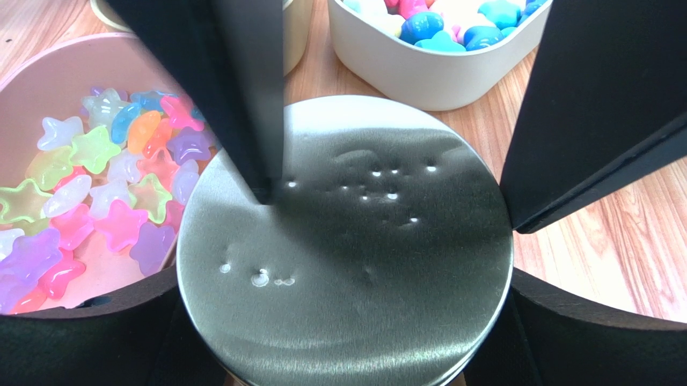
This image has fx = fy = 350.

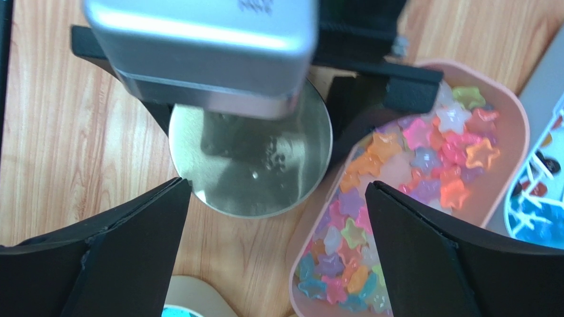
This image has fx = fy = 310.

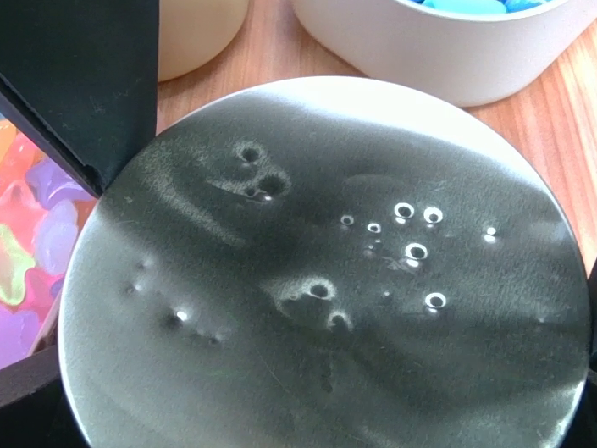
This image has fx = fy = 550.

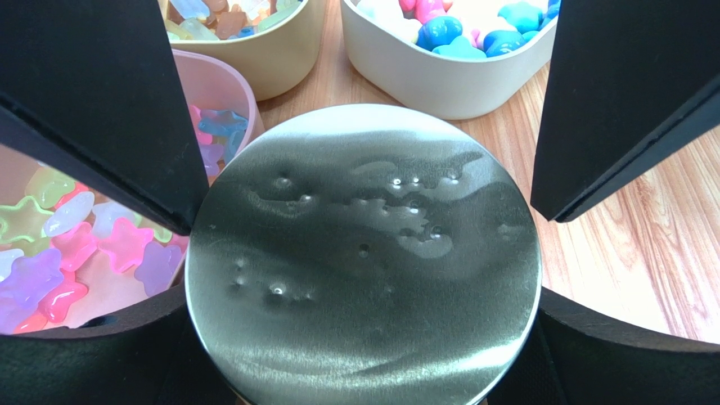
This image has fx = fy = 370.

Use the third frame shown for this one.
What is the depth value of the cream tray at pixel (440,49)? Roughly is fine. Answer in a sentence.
It's roughly 0.15 meters from the lens.
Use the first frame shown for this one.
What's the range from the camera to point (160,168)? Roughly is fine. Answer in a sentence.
The camera is 0.17 meters from point (160,168).
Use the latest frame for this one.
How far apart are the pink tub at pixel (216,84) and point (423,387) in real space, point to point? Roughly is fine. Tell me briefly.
0.15 meters or so.
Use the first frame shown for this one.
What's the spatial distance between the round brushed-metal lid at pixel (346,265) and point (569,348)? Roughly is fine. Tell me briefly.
Close to 0.04 meters.
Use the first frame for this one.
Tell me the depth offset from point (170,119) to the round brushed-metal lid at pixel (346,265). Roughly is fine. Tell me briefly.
Roughly -0.09 meters.
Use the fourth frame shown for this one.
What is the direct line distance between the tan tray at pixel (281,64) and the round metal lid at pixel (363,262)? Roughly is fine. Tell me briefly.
Best guess: 0.13 meters.
